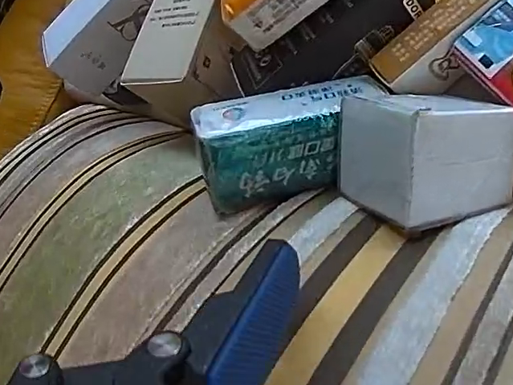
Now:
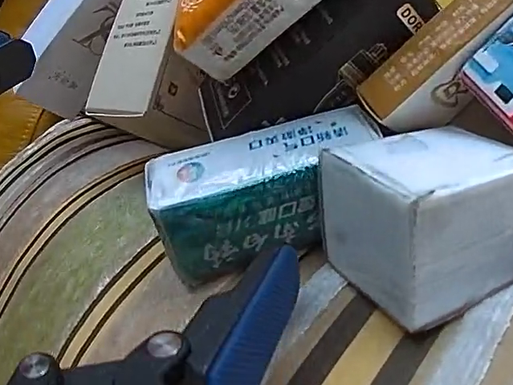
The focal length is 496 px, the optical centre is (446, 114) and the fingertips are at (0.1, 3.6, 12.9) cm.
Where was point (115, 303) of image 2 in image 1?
[143, 237]
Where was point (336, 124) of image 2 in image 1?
[352, 86]
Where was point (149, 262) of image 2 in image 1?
[179, 202]
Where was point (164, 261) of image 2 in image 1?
[196, 198]
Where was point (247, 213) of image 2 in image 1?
[280, 147]
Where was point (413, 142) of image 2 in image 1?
[415, 95]
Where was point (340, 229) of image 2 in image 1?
[354, 157]
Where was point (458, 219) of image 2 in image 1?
[451, 140]
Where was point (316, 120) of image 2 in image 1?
[335, 83]
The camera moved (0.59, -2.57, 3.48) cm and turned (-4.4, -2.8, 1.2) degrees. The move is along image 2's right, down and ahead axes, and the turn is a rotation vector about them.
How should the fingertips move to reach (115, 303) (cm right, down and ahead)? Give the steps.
In image 1: (143, 237)
Lens distortion: too large to triangulate
Depth by eye: about 11.8 cm
Right of the camera: about -10.1 cm
Down from the camera: about 5.7 cm
From the fingertips = (right, down, depth) - fingertips = (-10.1, 5.7, 11.8) - (0.1, 3.6, 12.9) = (-10.2, 2.1, -1.1) cm
Is that point where the fingertips would close? no
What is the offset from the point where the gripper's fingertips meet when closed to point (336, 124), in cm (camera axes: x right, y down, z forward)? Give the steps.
In image 1: (352, 86)
Lens distortion: small
With the camera's turn undone = (352, 86) rotated by (4.4, 2.8, -1.2) degrees = (375, 50)
Disparity in y = 50 - 124 = -74 px
Pixels from centre = 50 - 114 = -64 px
Depth = (focal length * move down - pixels from centre * move ahead) / disparity = (496 * (-2.57) - (-64) * 3.48) / (-74) = (-1274.72 - (-222.72)) / (-74) = -1052 / (-74) = 14.2 cm
Right of the camera = (x - centre x) * depth / focal length = (336 - 446) * 14.2 / 496 = -3.1 cm
Down from the camera = (y - centre y) * depth / focal length = (124 - 114) * 14.2 / 496 = 0.3 cm
From the fingertips = (right, down, depth) - fingertips = (-3.1, 0.3, 14.2) - (0.1, 3.6, 12.9) = (-3.2, -3.3, 1.3) cm
Is that point where the fingertips would close? no
